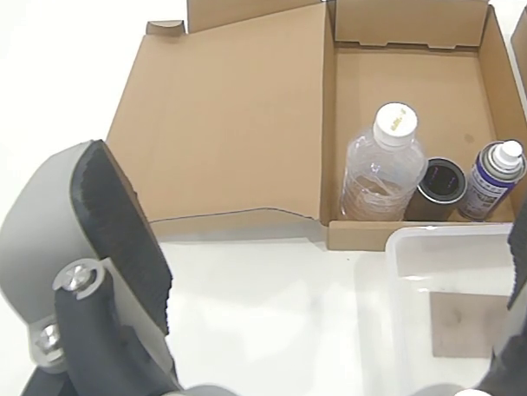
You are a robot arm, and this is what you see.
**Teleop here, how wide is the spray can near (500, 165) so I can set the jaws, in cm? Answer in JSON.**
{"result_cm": 4.0}

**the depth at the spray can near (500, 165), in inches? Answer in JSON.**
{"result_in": 14.5}

